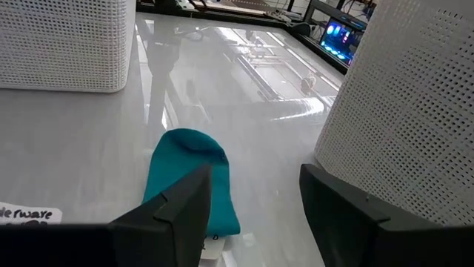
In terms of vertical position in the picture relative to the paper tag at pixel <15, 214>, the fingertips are further up.
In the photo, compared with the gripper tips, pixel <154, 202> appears lower.
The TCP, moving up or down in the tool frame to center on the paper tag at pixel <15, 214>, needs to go 3 inches down.
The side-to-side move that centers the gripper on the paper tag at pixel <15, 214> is 7 inches left.
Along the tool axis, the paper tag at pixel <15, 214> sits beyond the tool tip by 2 inches.
